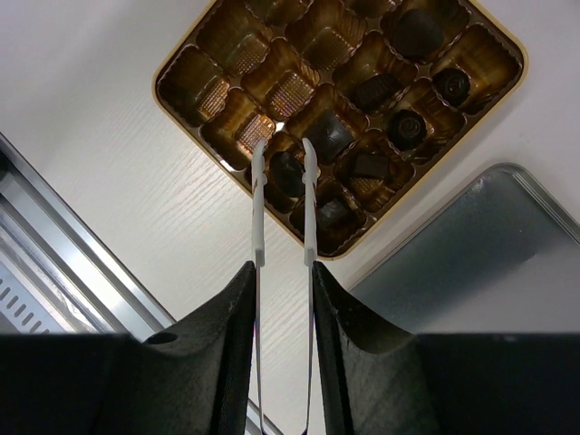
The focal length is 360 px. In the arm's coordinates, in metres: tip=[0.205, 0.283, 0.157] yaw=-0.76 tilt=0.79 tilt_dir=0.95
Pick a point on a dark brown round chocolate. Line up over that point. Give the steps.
Dark brown round chocolate: at (451, 82)
Going straight down, the gripper lands at: (303, 238)
Offset right in the picture ≈ 0.100 m
Offset up in the picture ≈ 0.104 m
Picture right, in the arm's axes = (cos(yaw), sin(yaw)) = (cos(-0.76), sin(-0.76)) = (0.725, -0.689)
Picture up, in the arm's axes = (-sin(yaw), cos(yaw)) = (0.689, 0.725)
Move = offset right × picture right + offset up × picture up = 0.100 × (0.725, -0.689) + 0.104 × (0.689, 0.725) = (0.144, 0.006) m
Goal = tip + move = (0.205, 0.283) + (0.144, 0.006) = (0.349, 0.289) m
Distance to move = √(0.144² + 0.006²) = 0.144 m
Already lined up (within 0.02 m)? 0.144 ≥ 0.02, so no
